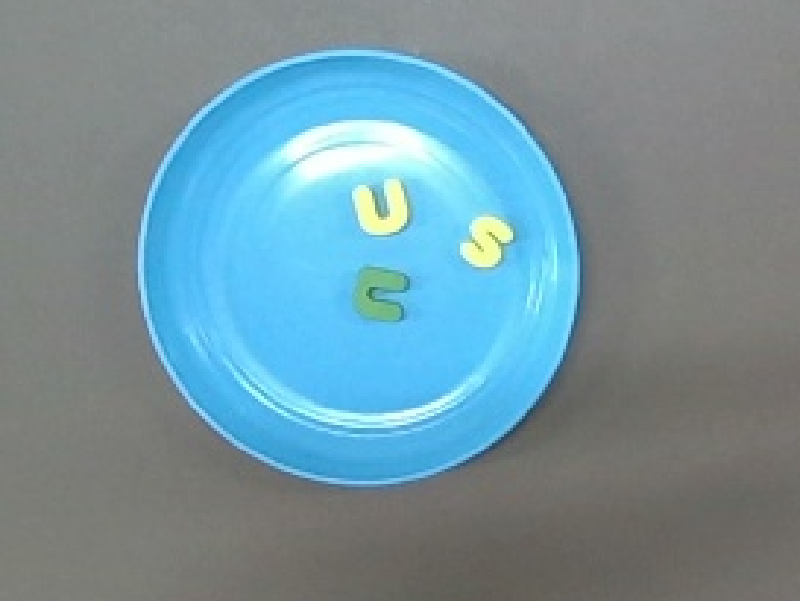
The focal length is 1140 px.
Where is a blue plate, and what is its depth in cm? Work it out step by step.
Pixel: (358, 233)
Opposite edges: (139, 266), (578, 266)
Apparent size = 578 - 139 = 439 px
Real size ~ 19.8 cm
Distance from the camera = focal length * real size / apparent size = 1140 * 19.8 / 439 = 51.4 cm
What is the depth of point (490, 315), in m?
0.532
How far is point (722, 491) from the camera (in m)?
0.561
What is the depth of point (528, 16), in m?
0.520
